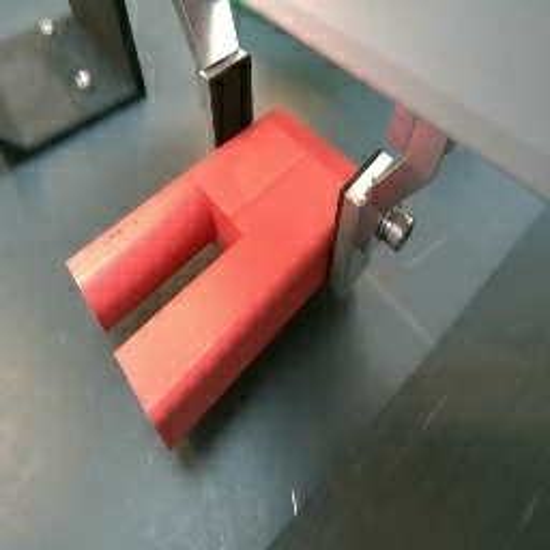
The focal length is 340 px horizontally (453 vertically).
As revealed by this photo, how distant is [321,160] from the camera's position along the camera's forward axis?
0.465ft

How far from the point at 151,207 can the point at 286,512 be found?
3.80 inches

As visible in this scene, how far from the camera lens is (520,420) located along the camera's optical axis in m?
0.084

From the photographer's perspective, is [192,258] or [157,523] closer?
[157,523]

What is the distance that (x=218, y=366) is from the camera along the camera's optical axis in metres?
0.105

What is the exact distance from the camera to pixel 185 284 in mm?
152

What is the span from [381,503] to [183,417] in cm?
6.0

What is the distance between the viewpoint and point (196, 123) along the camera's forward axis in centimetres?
21.1

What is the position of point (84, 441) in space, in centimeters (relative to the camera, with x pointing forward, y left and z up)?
(12.2, 6.7, -4.6)

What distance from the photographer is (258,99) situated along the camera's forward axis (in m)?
0.222

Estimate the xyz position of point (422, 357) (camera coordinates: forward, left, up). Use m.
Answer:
(0.135, -0.062, -0.025)

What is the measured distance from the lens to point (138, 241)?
0.126 m

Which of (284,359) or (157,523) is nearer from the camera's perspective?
(157,523)

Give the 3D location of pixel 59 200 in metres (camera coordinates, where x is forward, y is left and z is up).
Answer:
(0.181, 0.114, 0.030)

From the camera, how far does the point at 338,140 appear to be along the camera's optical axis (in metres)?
0.200

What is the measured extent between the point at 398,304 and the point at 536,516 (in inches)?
3.30

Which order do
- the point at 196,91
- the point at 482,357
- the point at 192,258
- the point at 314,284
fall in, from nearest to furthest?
the point at 482,357 → the point at 314,284 → the point at 192,258 → the point at 196,91

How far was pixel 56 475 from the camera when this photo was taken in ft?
0.382

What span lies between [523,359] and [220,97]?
131 mm

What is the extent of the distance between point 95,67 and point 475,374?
26.1 centimetres

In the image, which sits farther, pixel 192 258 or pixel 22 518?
pixel 192 258

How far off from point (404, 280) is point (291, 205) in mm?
62

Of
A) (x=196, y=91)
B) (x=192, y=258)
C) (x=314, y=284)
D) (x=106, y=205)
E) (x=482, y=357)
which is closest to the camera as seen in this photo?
(x=482, y=357)
